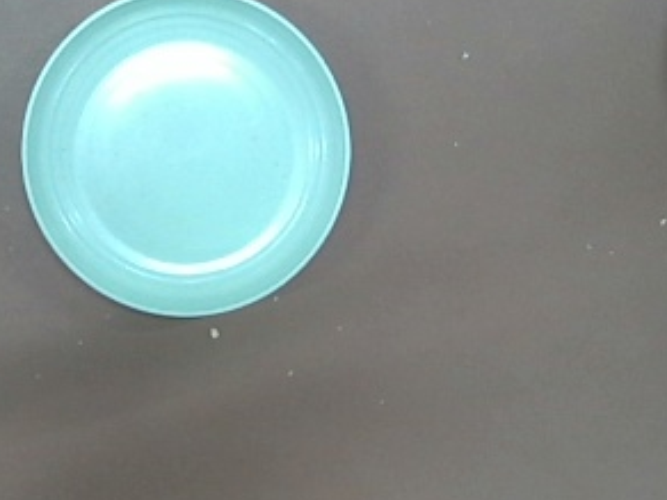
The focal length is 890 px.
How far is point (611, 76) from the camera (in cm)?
57.5
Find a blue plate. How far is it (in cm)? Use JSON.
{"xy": [188, 142], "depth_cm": 54.9}
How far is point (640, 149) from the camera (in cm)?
58.5
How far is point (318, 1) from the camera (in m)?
0.550
